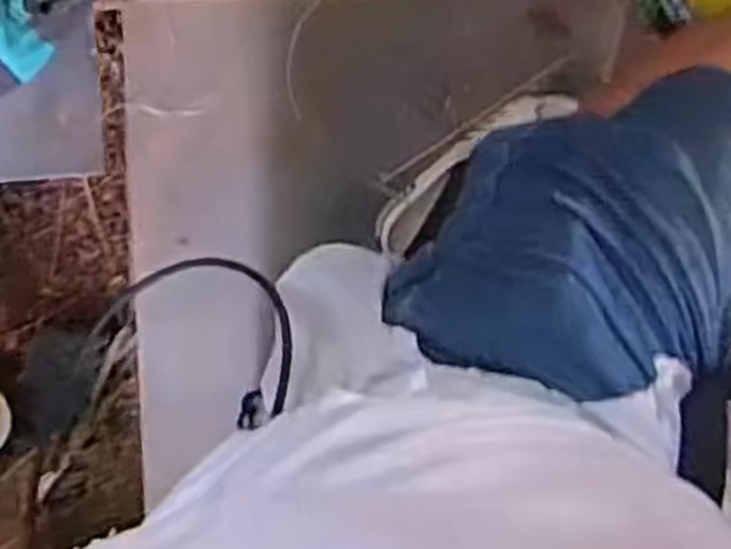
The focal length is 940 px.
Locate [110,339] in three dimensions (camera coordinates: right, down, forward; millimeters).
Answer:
(-313, 77, 1140)

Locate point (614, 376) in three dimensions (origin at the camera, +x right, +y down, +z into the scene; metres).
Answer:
(0.128, 0.051, 0.513)

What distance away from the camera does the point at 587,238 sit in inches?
21.06

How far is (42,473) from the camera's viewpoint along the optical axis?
116.2cm

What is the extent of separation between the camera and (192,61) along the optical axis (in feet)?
2.923

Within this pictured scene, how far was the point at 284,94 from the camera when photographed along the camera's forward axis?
90.0 cm

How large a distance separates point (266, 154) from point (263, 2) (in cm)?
15.0

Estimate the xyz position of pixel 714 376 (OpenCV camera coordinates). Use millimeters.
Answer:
(190, 53, 550)

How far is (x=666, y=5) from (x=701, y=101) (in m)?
0.413

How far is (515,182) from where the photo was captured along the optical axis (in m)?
0.566

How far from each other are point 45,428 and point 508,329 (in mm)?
822

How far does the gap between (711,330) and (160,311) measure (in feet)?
1.811

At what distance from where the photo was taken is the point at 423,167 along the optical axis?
95.5cm

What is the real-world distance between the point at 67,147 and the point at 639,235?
42.5 centimetres

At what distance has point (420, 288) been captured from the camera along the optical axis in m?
0.562

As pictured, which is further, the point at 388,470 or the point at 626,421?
the point at 626,421

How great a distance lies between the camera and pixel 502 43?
3.179 feet

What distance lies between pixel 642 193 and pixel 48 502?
871 mm

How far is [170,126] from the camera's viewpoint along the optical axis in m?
0.905
